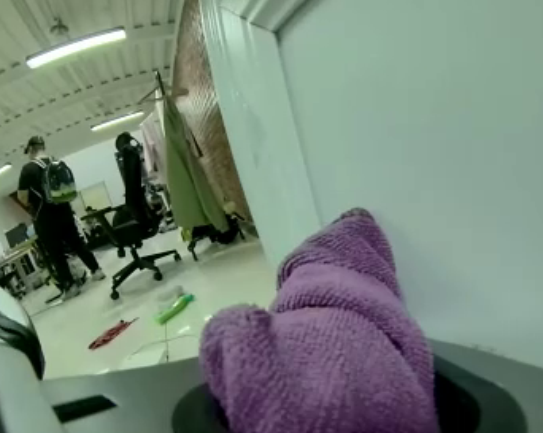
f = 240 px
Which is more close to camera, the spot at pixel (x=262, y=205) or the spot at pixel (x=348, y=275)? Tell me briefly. That would be the spot at pixel (x=348, y=275).
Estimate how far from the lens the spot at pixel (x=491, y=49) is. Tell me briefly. The depth is 2.7 centimeters.
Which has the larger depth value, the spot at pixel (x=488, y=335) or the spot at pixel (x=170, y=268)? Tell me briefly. The spot at pixel (x=170, y=268) is further.
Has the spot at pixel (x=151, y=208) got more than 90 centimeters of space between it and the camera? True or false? True.
